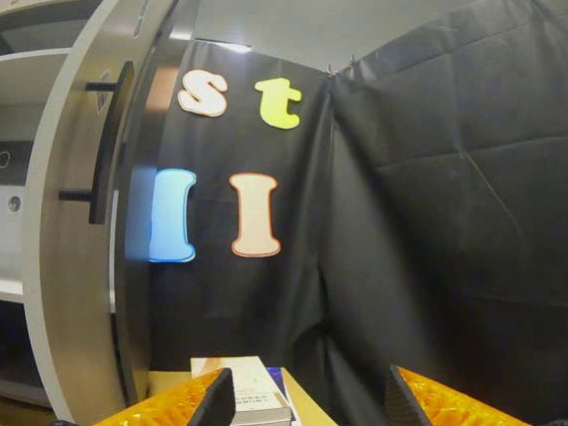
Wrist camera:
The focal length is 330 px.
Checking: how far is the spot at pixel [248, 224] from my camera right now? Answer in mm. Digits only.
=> 1014
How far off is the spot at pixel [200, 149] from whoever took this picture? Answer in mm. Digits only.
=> 969
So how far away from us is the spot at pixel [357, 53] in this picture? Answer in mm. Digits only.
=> 1327
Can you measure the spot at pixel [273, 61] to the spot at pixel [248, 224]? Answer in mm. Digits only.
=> 805
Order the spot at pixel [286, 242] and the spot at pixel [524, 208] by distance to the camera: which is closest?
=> spot at pixel [524, 208]
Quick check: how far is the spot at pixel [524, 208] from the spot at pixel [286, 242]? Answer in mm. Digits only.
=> 763
